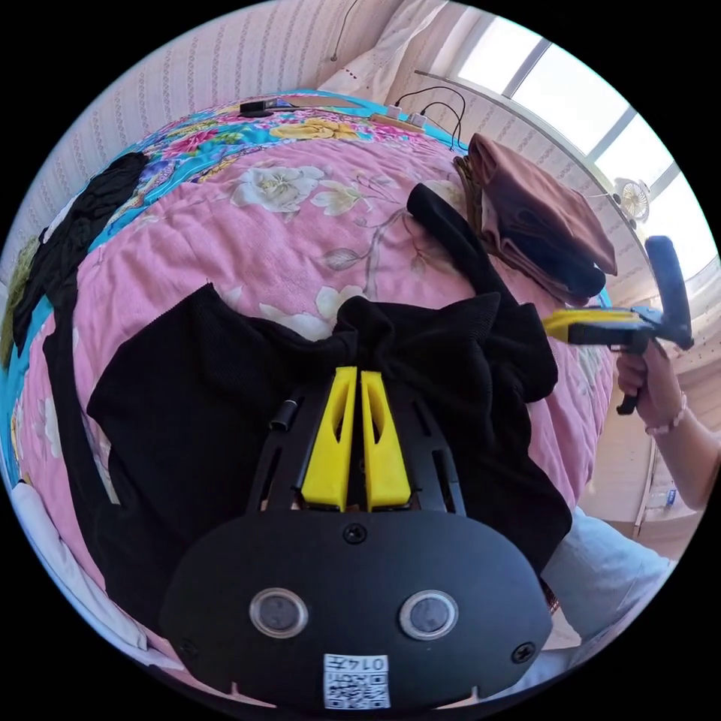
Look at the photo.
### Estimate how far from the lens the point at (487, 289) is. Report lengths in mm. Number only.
220

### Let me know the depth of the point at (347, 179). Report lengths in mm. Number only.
230

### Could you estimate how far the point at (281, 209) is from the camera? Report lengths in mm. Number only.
191

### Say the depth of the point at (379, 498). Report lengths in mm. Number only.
60

